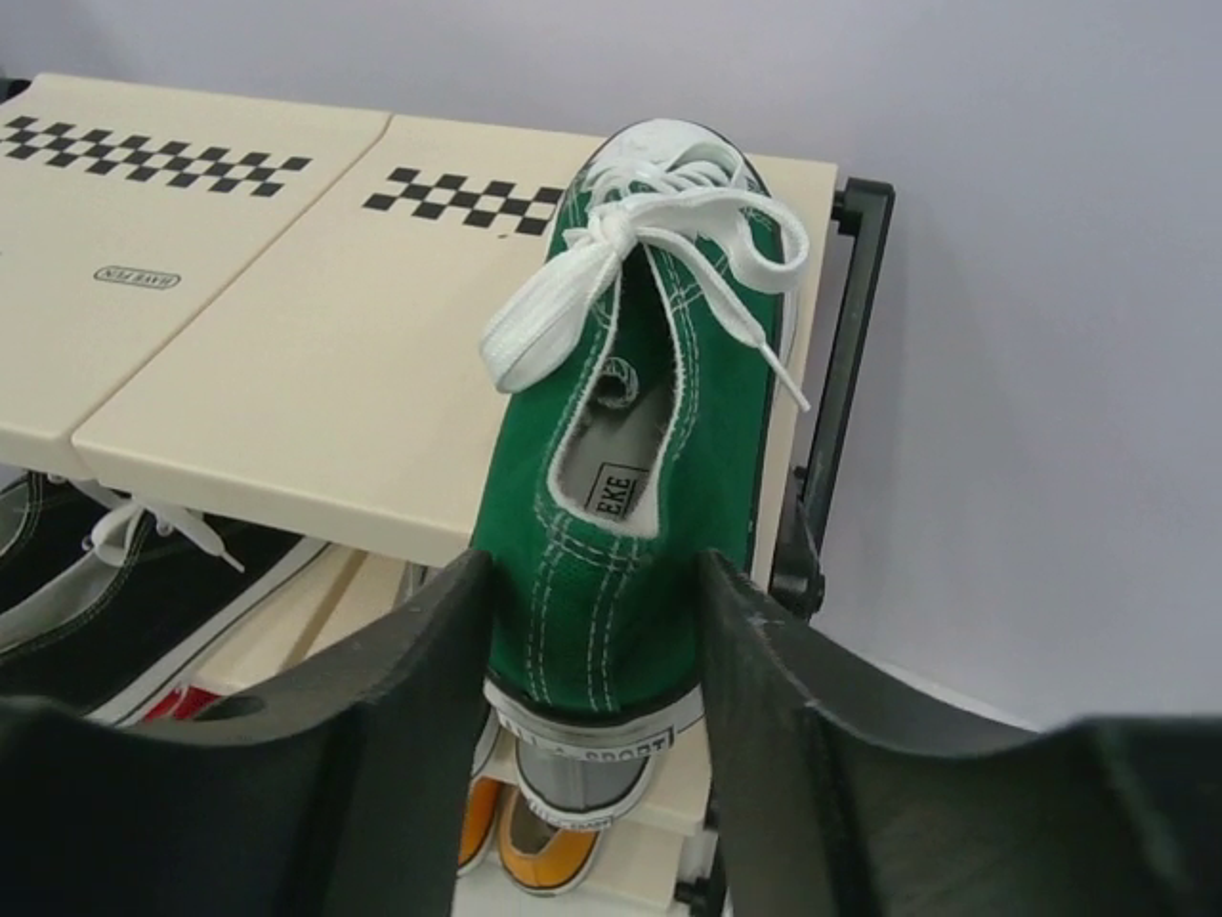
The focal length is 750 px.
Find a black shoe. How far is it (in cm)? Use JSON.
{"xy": [142, 610], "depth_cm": 36.8}
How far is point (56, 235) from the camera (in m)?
0.324
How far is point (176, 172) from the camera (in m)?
0.358
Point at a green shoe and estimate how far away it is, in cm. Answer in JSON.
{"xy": [625, 469], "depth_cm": 16.2}
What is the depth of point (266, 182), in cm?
35.0
